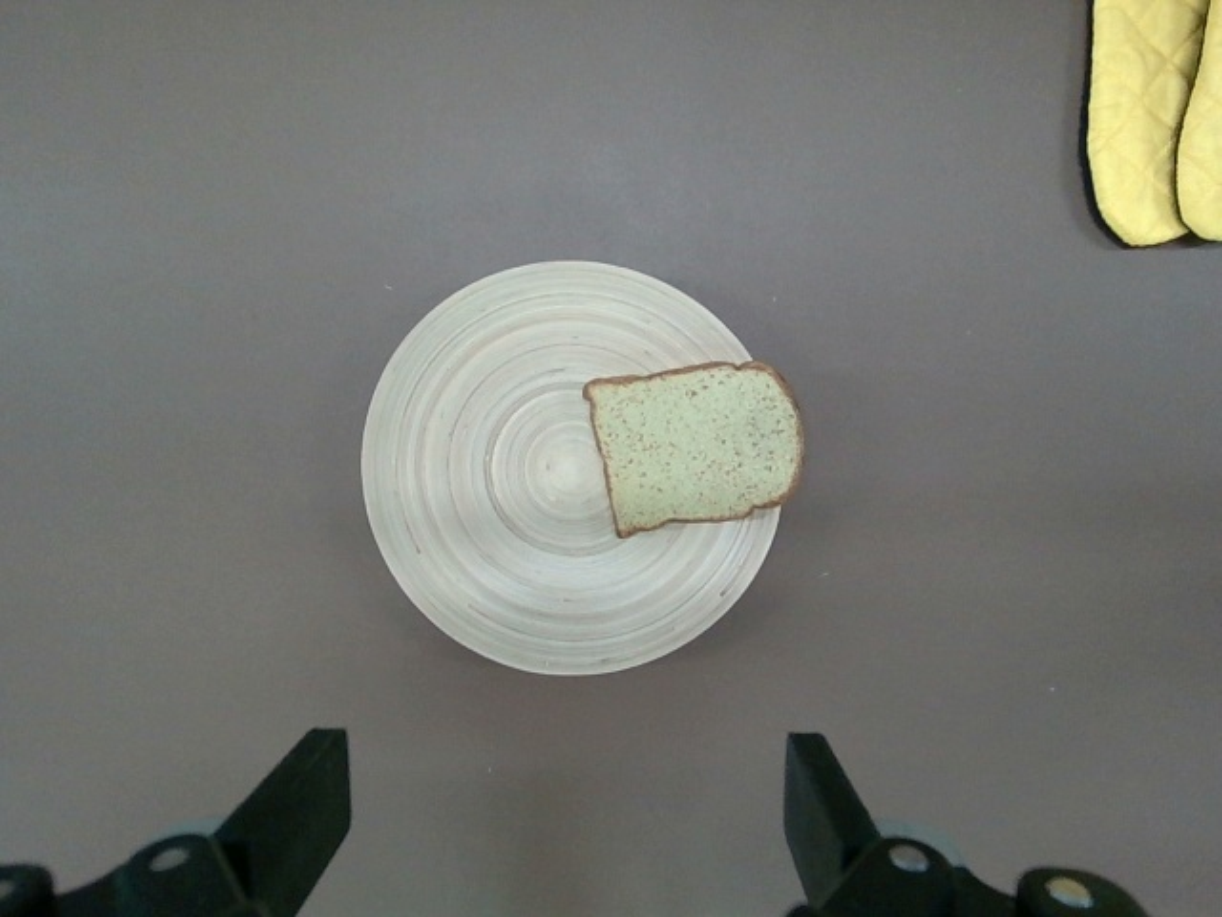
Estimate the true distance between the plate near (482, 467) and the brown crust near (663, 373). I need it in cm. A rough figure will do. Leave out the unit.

15

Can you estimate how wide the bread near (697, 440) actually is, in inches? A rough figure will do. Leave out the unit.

6

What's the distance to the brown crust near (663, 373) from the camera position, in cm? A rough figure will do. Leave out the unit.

51

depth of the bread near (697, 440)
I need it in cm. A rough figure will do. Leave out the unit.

51

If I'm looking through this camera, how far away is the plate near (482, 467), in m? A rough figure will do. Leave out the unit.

0.55

